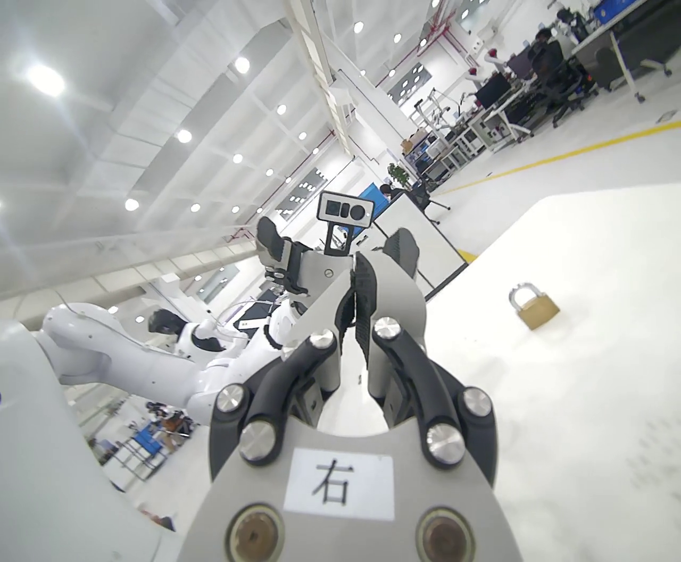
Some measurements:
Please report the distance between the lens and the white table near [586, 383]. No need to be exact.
0.2 metres
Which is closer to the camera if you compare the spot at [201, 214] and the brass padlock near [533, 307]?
the brass padlock near [533, 307]
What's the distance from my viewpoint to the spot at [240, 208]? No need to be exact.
6.0 metres
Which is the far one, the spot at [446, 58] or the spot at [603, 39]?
the spot at [446, 58]
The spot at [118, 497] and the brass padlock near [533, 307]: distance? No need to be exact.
0.6 metres
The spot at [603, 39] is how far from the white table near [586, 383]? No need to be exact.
4.1 metres
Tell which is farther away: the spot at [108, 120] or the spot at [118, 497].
the spot at [108, 120]
